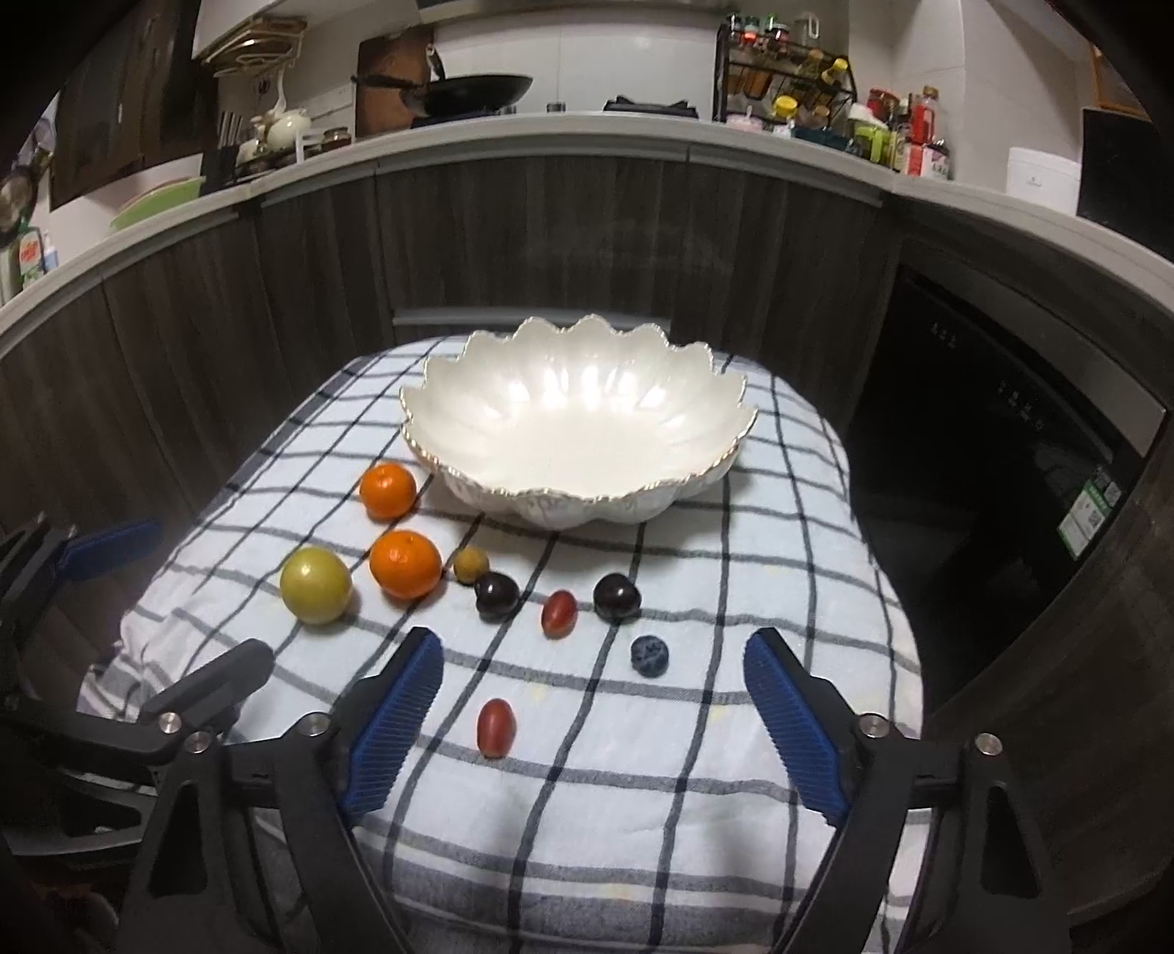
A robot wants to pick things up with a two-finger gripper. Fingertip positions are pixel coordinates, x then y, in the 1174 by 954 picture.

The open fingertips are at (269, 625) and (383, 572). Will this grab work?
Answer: No

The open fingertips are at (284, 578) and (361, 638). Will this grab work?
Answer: Yes

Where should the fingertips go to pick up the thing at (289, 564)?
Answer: [[283, 628], [365, 569]]

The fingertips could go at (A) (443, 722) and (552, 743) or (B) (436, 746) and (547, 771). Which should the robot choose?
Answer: A

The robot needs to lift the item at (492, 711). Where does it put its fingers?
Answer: [[459, 721], [536, 738]]

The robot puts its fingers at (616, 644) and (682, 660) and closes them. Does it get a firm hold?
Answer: Yes

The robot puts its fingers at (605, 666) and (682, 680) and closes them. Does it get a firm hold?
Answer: No

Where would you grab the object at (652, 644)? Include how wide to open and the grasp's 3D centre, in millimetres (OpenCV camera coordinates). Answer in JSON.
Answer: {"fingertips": [[610, 647], [685, 666]], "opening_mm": 43, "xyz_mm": [30, 83, 237]}

